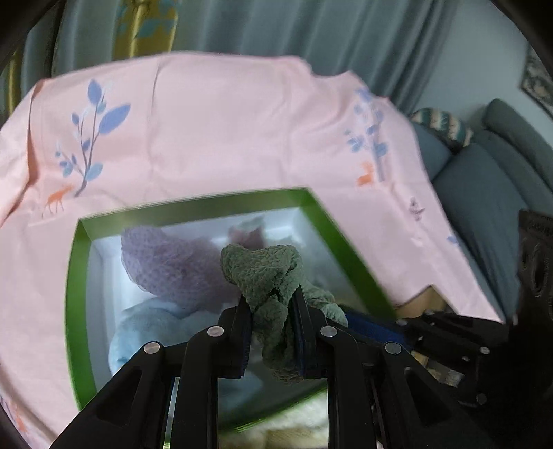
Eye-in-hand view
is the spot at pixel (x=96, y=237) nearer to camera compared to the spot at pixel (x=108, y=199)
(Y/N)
Y
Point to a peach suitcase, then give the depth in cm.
No peach suitcase in view
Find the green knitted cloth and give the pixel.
(x=268, y=276)
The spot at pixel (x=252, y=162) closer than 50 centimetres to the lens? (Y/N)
Y
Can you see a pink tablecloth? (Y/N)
Y
